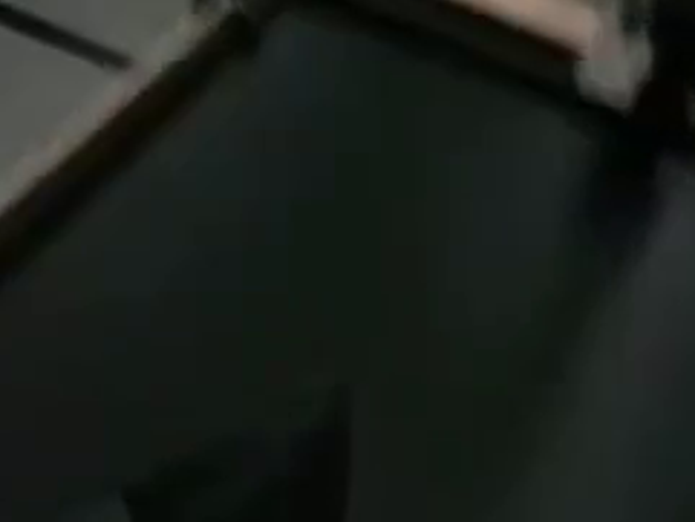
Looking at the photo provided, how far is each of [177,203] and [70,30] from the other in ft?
5.532

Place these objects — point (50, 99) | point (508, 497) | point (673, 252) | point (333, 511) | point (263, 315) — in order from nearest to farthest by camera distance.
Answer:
point (333, 511) < point (508, 497) < point (263, 315) < point (673, 252) < point (50, 99)

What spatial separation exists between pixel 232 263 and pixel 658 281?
322 mm

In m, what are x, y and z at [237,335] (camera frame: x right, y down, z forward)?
(-0.066, 0.048, 0.616)

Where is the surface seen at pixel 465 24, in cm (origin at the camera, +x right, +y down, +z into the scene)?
(11.5, -22.7, 89.1)

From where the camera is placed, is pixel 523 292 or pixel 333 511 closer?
pixel 333 511

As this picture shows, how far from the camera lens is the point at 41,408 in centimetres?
56.6

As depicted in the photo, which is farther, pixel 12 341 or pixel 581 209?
pixel 581 209

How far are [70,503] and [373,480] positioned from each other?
0.531 feet

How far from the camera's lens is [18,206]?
0.647 metres

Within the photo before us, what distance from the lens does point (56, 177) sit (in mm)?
673

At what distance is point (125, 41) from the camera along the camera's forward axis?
2.239 meters

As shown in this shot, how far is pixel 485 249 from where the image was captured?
0.700m

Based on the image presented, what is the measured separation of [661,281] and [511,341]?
15.0 cm

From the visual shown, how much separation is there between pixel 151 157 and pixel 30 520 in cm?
29.2

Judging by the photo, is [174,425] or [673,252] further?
[673,252]

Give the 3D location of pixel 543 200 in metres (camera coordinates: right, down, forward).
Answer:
(0.161, -0.049, 0.750)

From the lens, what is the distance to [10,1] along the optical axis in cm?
227.7

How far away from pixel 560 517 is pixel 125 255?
0.330 meters

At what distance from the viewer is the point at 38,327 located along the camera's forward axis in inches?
23.79

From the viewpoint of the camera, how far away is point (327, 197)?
0.717 meters

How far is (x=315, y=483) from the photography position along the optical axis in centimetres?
9.3

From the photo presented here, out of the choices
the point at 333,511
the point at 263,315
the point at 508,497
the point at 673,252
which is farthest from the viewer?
the point at 673,252
